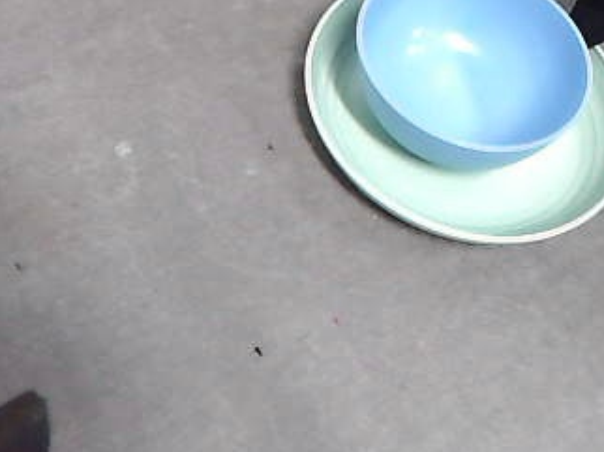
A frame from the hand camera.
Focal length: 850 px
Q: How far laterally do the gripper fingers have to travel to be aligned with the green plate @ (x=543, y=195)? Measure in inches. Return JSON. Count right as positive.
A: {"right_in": 4.0}
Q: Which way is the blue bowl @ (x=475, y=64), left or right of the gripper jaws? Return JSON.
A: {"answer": "right"}
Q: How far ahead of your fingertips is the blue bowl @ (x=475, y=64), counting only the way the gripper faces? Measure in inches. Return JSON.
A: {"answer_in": 16.7}
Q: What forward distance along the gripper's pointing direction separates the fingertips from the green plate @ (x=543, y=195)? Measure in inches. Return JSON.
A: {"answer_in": 14.4}
